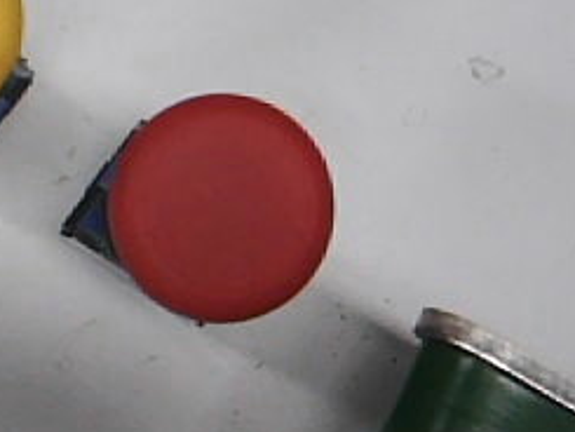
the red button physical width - 3.8 cm.
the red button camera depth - 19.3 cm.
